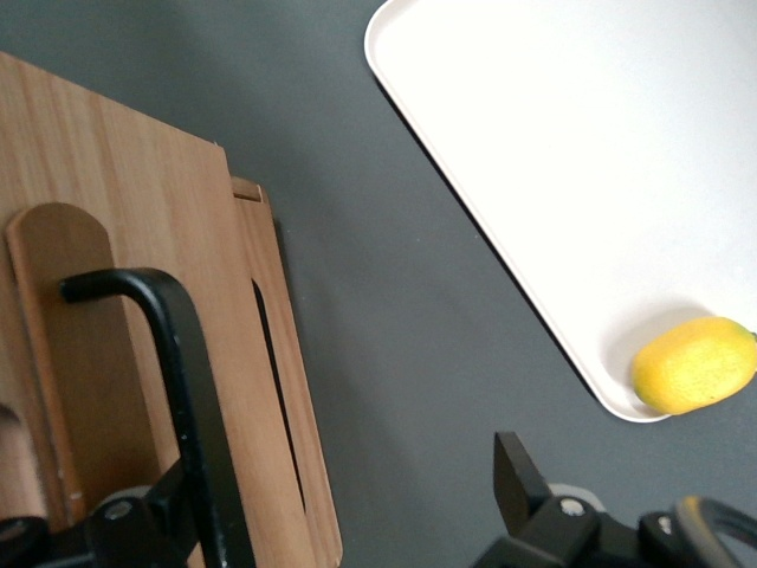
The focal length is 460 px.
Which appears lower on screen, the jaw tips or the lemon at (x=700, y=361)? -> The jaw tips are lower in the image.
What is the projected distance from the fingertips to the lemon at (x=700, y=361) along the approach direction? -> That'd be 14.0 centimetres.
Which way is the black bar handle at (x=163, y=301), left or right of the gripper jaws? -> Looks like left.
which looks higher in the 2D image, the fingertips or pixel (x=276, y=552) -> The fingertips are higher in the 2D image.
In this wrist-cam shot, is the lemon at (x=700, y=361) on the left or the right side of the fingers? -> I'd say right.
